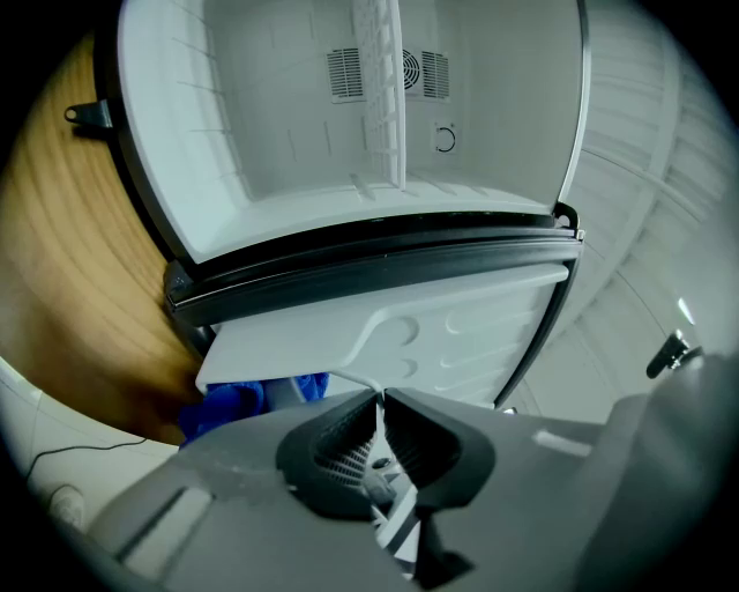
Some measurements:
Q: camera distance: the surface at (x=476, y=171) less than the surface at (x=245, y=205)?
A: nope
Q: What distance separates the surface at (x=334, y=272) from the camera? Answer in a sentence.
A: The camera is 5 inches from the surface at (x=334, y=272).
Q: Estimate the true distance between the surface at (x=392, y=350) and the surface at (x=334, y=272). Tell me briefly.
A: About 4 inches.
